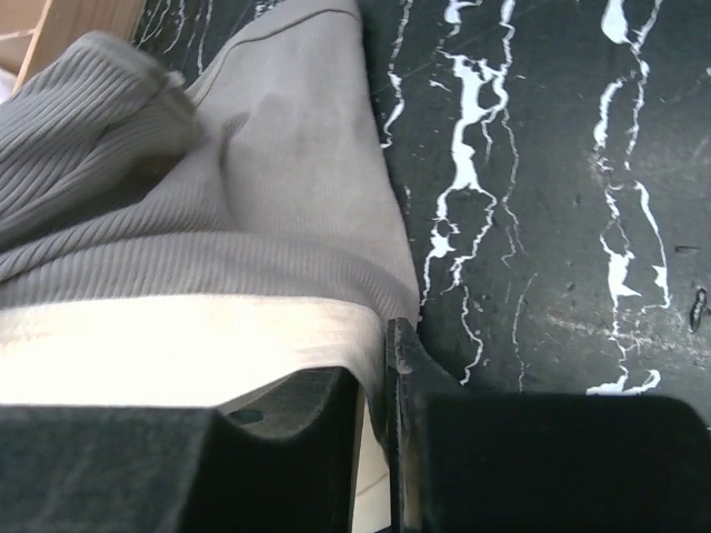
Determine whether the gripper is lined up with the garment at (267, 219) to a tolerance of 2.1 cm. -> No.
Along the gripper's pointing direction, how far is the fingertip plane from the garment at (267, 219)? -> 6.6 cm.
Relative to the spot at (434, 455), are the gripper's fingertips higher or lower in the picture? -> Higher.
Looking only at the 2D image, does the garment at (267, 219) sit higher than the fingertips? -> Yes.
